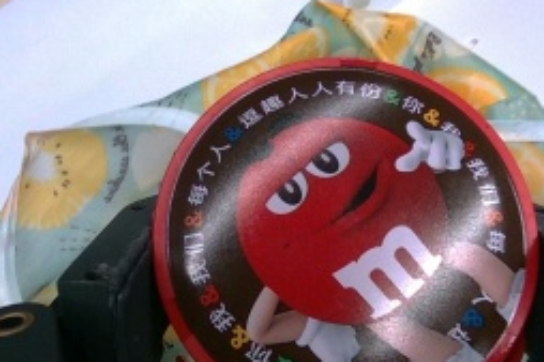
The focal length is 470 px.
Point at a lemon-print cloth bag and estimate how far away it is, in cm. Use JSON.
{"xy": [93, 163], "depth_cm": 17.6}
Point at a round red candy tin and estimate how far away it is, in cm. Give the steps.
Location: (345, 232)
Opposite edges: (155, 246), (534, 246)
Size in pixels = 534 - 155 = 379 px
True size: about 6.3 cm
Depth = focal length * true size / size in pixels = 470 * 6.3 / 379 = 7.8 cm
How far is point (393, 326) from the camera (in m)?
0.074
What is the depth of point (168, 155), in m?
0.182
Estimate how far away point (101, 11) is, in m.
0.311
